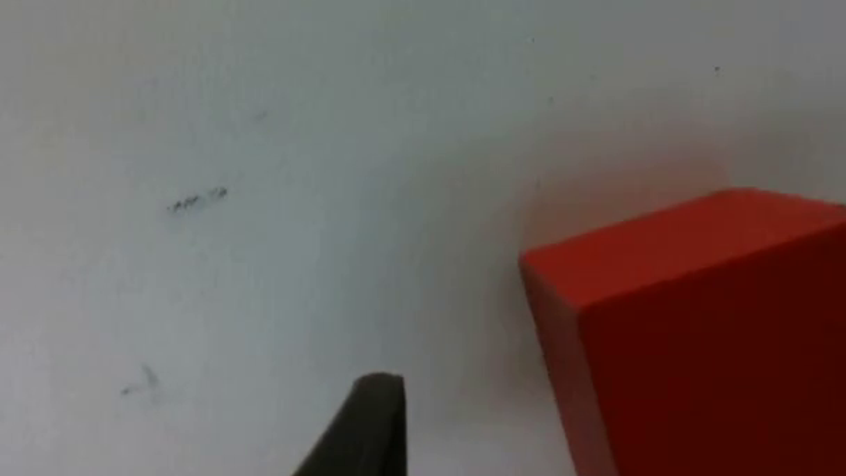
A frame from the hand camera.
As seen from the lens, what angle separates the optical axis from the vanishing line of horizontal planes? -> 82°
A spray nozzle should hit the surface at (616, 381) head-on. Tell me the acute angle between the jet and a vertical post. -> 3°
